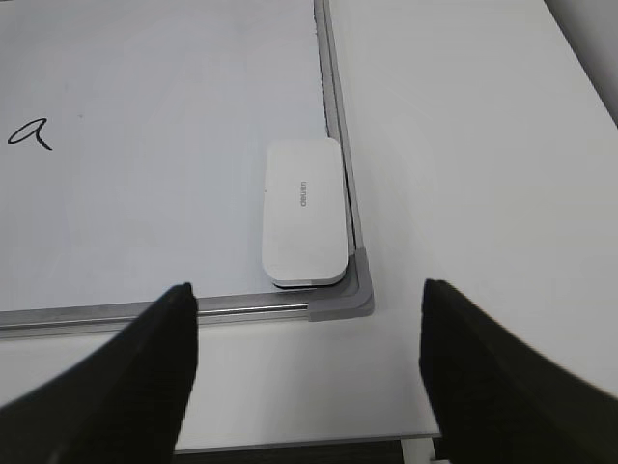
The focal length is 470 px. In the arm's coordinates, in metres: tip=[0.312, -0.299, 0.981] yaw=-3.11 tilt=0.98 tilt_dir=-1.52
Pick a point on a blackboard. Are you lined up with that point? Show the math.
Blackboard: at (193, 164)
Where the gripper would land if lowered straight down: (310, 429)
Gap right in the picture ≈ -0.098 m
Gap up in the picture ≈ 0.216 m
Picture right, in the arm's axes = (cos(yaw), sin(yaw)) = (cos(-3.11), sin(-3.11)) = (-1.000, -0.032)
Picture up, in the arm's axes = (-sin(yaw), cos(yaw)) = (0.032, -1.000)
Move = gap right × picture right + gap up × picture up = -0.098 × (-1.000, -0.032) + 0.216 × (0.032, -1.000) = (0.105, -0.213) m
Target = tip + move = (0.312, -0.299) + (0.105, -0.213) = (0.417, -0.512) m
Length of the move = √(0.105² + (-0.213)²) = 0.237 m
Lined up (within 0.02 m)? 0.237 ≥ 0.02, so no
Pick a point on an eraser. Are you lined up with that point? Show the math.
Eraser: at (304, 214)
Where the gripper would land if lowered straight down: (310, 429)
Gap right in the picture ≈ -0.002 m
Gap up in the picture ≈ 0.140 m
Picture right, in the arm's axes = (cos(yaw), sin(yaw)) = (cos(-3.11), sin(-3.11)) = (-1.000, -0.032)
Picture up, in the arm's axes = (-sin(yaw), cos(yaw)) = (0.032, -1.000)
Move = gap right × picture right + gap up × picture up = -0.002 × (-1.000, -0.032) + 0.140 × (0.032, -1.000) = (0.006, -0.140) m
Target = tip + move = (0.312, -0.299) + (0.006, -0.140) = (0.318, -0.439) m
Length of the move = √(0.006² + (-0.140)²) = 0.140 m
Lined up (within 0.02 m)? 0.140 ≥ 0.02, so no
